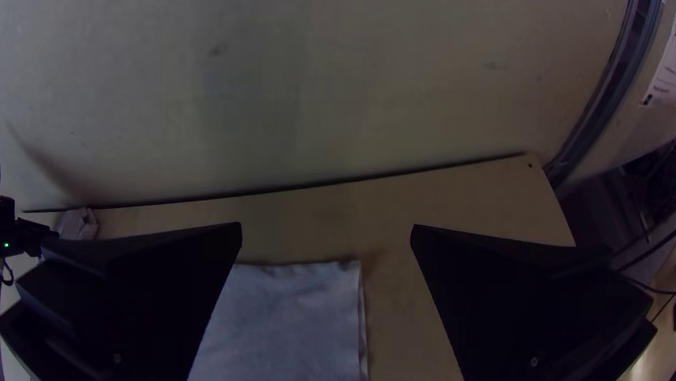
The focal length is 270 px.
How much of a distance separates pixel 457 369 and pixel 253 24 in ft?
1.175

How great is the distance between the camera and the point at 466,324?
6.9cm

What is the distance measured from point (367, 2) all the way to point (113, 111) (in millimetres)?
276

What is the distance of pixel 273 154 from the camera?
0.294 meters

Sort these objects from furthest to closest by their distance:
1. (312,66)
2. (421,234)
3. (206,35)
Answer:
(312,66) > (206,35) > (421,234)

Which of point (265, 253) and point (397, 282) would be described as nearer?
point (397, 282)

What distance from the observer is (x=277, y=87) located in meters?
0.222

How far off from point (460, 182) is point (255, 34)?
28.0 centimetres

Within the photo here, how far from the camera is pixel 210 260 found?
8.1 cm

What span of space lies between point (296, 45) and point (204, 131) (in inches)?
5.38

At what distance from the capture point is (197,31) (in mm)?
164

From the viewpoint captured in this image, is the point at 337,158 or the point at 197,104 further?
the point at 337,158

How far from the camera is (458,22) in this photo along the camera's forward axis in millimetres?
179

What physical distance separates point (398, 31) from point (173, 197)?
35.5 centimetres

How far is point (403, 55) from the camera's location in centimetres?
20.6

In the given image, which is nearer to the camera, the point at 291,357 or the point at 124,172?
the point at 291,357

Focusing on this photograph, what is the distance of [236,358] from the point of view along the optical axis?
0.221 metres

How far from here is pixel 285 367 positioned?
0.716 ft

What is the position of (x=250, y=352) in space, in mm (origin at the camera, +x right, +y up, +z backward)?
(-85, -165, -226)

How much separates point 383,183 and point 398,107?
0.323 feet

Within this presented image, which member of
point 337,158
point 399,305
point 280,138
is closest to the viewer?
point 399,305

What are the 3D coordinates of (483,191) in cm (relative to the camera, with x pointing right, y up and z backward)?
(18.1, -0.5, -30.4)

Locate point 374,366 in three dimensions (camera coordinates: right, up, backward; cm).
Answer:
(3.6, -17.0, -21.8)
